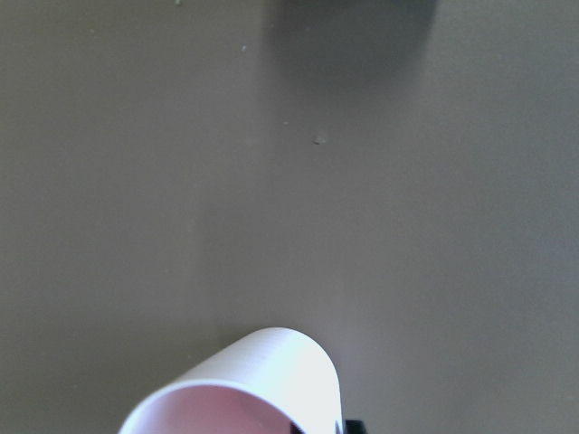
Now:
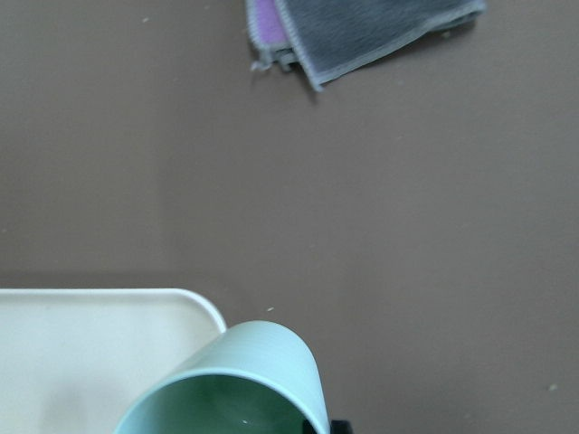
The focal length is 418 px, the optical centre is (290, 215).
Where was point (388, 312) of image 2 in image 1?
out of view
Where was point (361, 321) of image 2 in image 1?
out of view
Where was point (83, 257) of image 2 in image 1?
out of view
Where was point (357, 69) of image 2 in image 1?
out of view
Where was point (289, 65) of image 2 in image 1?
out of view
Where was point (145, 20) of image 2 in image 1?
out of view
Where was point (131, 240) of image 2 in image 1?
out of view
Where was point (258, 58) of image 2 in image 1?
out of view
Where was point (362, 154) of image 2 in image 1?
out of view
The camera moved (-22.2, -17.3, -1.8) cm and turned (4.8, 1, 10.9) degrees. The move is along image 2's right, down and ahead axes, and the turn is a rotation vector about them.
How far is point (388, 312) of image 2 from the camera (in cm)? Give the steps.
Same point in image 1: out of view, so can't triangulate
Depth: about 24.8 cm
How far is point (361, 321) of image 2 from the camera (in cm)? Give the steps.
Same point in image 1: out of view, so can't triangulate
Depth: about 25.0 cm
